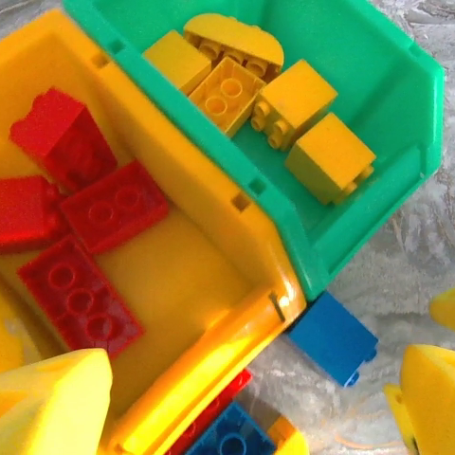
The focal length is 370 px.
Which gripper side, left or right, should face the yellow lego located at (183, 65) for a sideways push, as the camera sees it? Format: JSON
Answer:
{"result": "left"}
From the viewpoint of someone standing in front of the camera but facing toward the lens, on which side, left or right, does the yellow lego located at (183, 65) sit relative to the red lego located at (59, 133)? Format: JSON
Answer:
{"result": "left"}
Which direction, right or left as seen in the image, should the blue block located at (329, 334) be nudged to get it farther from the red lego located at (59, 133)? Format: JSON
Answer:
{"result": "right"}
